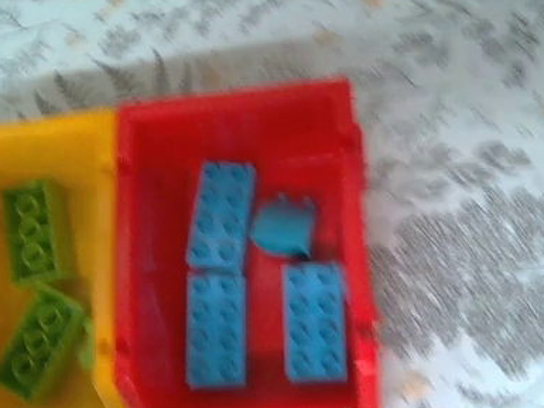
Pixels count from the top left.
Question: Fingers open to 6 centimetres. Is the lime green lego seen at (x=41, y=256) narrow enough for them?
(A) Yes
(B) No
Answer: (A) Yes

Question: To be horizontally centred in the wrist-camera photo, does the lime green lego seen at (x=41, y=256) need to move right or left?
(A) right
(B) left
Answer: (A) right

